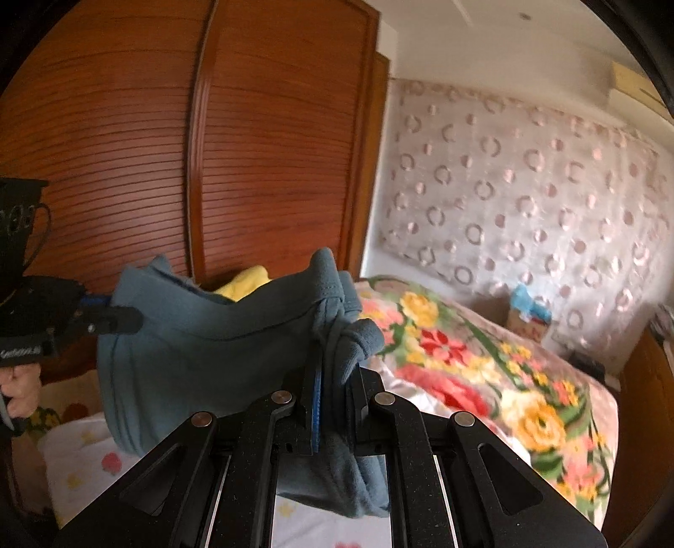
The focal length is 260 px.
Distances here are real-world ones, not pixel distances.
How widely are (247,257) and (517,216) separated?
161.9 centimetres

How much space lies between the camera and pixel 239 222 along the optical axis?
0.783 m

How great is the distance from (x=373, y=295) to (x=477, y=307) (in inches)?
41.51

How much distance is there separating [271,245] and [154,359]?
31.32 inches

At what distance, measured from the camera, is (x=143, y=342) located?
15.1 centimetres

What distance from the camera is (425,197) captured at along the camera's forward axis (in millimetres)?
1781

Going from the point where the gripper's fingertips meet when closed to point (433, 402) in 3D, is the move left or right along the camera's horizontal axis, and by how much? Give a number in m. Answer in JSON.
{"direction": "right", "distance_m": 0.260}

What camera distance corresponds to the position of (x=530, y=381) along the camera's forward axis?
72.8 centimetres

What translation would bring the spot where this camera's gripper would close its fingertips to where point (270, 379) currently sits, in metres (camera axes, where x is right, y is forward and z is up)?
(-0.036, 0.012, -0.022)

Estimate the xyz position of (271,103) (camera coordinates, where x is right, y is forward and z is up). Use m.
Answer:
(-0.189, 0.675, 0.562)

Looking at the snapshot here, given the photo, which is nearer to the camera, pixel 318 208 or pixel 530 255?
pixel 318 208

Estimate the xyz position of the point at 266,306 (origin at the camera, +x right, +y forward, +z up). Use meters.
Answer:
(-0.039, 0.154, -0.017)

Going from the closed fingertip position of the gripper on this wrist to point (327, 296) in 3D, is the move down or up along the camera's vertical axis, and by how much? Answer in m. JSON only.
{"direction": "up", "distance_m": 0.028}

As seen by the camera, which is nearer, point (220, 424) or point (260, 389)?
point (220, 424)

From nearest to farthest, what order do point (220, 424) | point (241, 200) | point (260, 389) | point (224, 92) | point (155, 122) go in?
point (220, 424), point (260, 389), point (155, 122), point (224, 92), point (241, 200)

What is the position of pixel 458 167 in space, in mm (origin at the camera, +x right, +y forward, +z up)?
(894, 1530, 777)

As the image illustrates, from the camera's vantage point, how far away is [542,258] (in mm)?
1283

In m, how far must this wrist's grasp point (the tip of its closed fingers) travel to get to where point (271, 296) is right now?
0.051

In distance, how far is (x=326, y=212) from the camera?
105.8cm

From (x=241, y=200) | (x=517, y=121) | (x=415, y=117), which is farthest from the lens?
(x=415, y=117)

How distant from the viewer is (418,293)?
1.224m

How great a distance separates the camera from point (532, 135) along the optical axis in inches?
42.65

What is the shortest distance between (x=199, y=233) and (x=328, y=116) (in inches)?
25.07

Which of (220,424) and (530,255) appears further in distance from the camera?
(530,255)

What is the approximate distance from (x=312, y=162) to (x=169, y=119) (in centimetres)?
54.1

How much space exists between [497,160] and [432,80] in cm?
79.0

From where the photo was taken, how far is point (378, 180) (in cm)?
201.6
